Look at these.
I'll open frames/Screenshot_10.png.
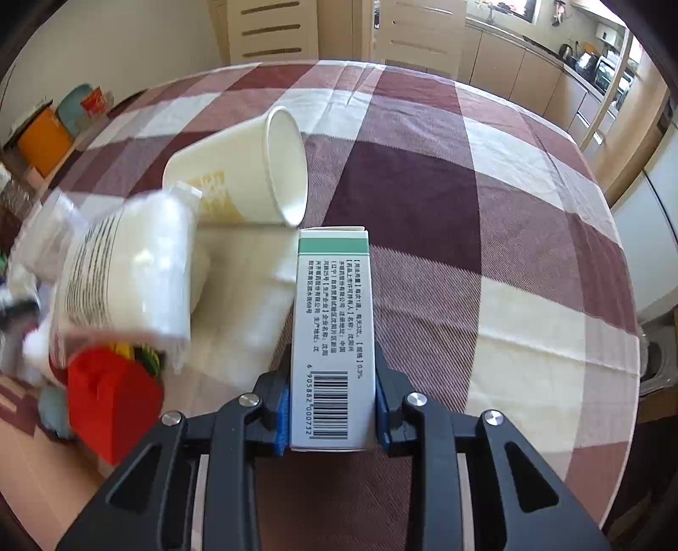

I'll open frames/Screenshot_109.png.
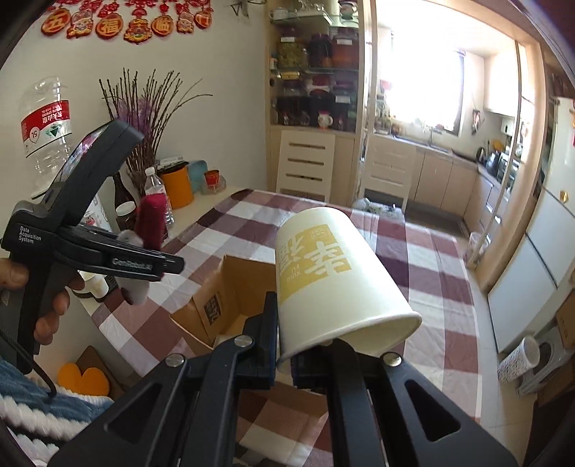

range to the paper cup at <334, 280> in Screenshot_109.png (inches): 4
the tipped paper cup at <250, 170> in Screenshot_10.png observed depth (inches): 5
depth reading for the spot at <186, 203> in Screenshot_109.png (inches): 34
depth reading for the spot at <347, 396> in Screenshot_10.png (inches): 3
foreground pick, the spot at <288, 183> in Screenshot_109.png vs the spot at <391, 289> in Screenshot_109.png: spot at <391, 289> in Screenshot_109.png
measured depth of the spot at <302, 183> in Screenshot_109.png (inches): 60
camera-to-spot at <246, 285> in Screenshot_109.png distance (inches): 14
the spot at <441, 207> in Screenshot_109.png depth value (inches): 86
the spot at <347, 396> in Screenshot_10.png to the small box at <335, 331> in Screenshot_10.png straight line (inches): 1
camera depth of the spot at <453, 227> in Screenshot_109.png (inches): 83
